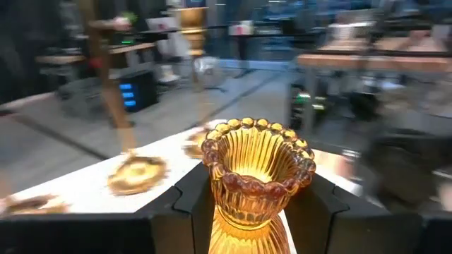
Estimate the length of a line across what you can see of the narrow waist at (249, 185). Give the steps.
Physical size ≈ 3.2 cm
Opposite edges: (211, 185), (306, 185)
Apparent size = 306 − 211 = 95 px
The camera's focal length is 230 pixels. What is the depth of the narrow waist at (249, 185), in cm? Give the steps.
Distance = focal length × physical size ÷ apparent size = 230 × 3.2 ÷ 95 = 7.7 cm
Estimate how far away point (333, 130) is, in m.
1.988
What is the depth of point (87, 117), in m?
3.073
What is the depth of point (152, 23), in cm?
369.5
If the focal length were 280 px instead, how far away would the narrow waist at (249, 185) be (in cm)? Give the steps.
Distance = focal length × physical size ÷ apparent size = 280 × 3.2 ÷ 95 = 9.4 cm
